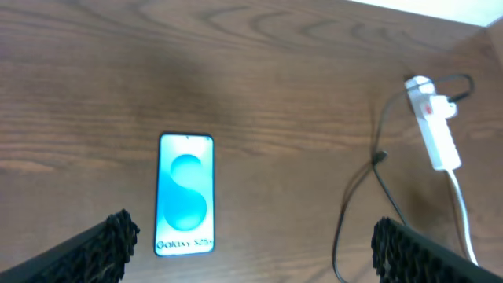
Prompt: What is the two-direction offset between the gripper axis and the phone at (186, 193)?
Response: Left: 3.5 in and down: 5.4 in.

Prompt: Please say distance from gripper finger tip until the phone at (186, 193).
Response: 10.2 in.

